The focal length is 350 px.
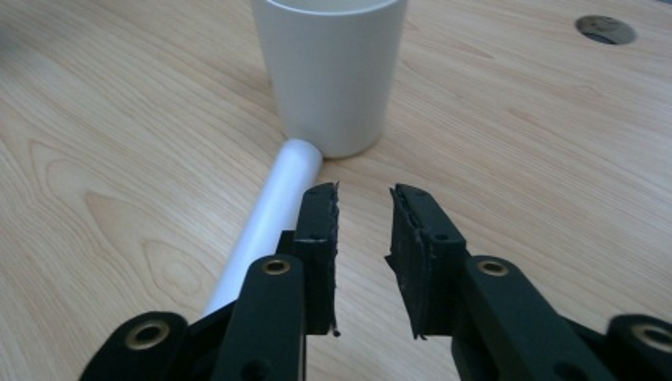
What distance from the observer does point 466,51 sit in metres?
0.291

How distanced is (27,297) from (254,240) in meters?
0.118

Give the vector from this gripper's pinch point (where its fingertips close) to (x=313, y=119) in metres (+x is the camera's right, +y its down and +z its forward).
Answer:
(-0.021, -0.046, 0.082)

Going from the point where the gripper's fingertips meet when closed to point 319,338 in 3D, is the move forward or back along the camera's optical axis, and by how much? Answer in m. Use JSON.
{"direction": "forward", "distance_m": 0.046}

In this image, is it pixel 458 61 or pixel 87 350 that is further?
pixel 458 61

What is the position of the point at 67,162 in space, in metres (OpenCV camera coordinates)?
(-0.174, -0.018, 0.221)

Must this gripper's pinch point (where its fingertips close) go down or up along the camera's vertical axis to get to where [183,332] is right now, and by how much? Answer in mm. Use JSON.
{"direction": "down", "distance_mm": 17}

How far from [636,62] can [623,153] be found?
0.116 m

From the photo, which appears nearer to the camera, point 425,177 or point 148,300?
point 148,300

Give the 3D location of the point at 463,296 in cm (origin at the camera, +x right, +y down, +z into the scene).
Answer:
(2.6, 2.2, 7.0)

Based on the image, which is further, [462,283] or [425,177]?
[425,177]

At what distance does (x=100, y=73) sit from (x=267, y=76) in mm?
136

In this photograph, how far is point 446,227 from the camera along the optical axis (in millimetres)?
78

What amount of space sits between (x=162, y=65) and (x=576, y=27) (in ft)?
1.202

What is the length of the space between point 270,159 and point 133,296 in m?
0.106

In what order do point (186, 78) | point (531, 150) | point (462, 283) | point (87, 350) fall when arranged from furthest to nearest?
1. point (186, 78)
2. point (531, 150)
3. point (87, 350)
4. point (462, 283)

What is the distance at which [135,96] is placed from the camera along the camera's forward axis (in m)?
0.259

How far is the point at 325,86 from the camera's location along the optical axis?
0.174 meters

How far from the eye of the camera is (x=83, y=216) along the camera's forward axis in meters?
0.198

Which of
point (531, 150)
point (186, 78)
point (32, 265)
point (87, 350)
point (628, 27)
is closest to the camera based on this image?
point (87, 350)

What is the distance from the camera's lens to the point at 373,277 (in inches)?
6.92

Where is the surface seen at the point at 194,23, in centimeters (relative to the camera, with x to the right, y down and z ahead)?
(-13.2, -15.6, 31.9)

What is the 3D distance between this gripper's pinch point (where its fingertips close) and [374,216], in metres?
0.086

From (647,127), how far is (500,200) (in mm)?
135

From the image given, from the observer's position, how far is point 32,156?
22.5 cm

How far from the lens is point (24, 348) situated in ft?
0.517

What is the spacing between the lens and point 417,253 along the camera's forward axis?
78 mm
